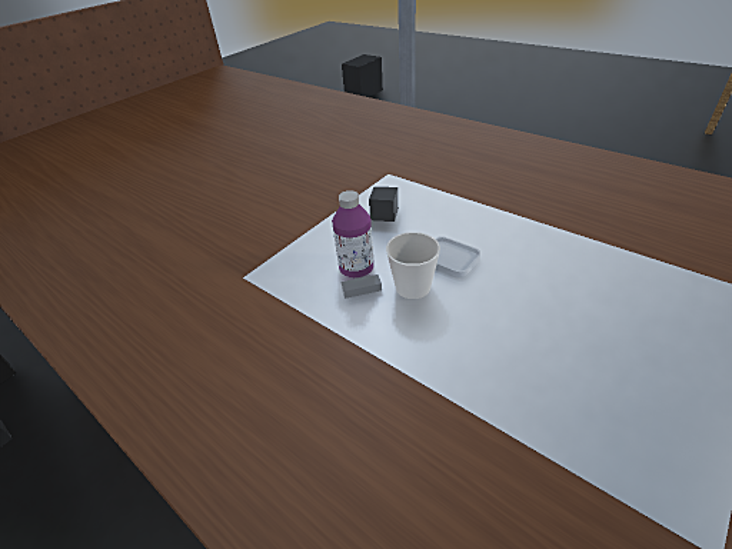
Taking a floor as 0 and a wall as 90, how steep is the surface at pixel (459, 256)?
~1°.
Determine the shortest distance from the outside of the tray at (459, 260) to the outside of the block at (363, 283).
~3.4 inches.
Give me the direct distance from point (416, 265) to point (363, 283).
~4.3 inches.
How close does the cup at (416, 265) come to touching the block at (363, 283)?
~0.8 inches.
